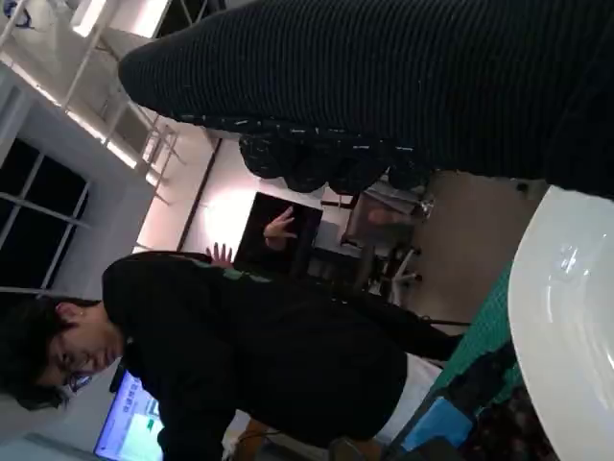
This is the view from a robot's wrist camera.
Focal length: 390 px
please estimate depth for the person at 241,356
(A) 67.4 cm
(B) 37.2 cm
(C) 20.5 cm
A
What's the distance to pixel 318,132 from the camera position?
(A) 5.1 cm
(B) 8.4 cm
B
Tell me the distance from the viewpoint to pixel 481,65.
(A) 6.5 cm
(B) 59.1 cm
(C) 13.5 cm
(D) 28.3 cm
A
What's nearer the camera in this picture, pixel 326,302 or pixel 165,348?
(A) pixel 326,302
(B) pixel 165,348
B
Camera-to-pixel 394,38 range?
(A) 2.1 cm
(B) 3.2 cm
(C) 4.7 cm
(D) 7.1 cm
D
What's the camera depth reading for pixel 427,331?
(A) 197.6 cm
(B) 112.8 cm
B
What depth does the camera see pixel 106,346 at?
(A) 126.5 cm
(B) 72.2 cm
B
